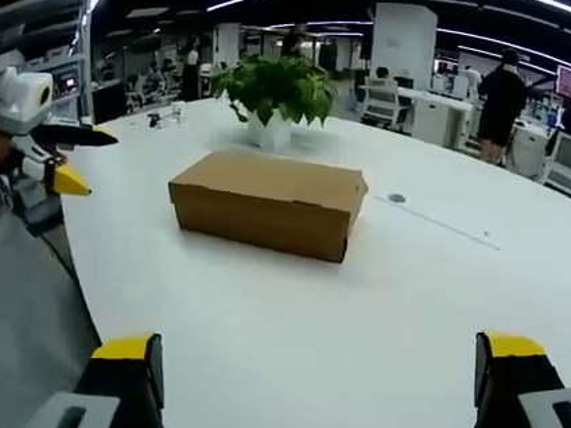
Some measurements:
| point (449,31) depth value | 435.9 centimetres. |
| dist point (82,191) to point (264,105) | 55.2 centimetres. |
| point (264,105) distance from lens | 70.8 centimetres. |
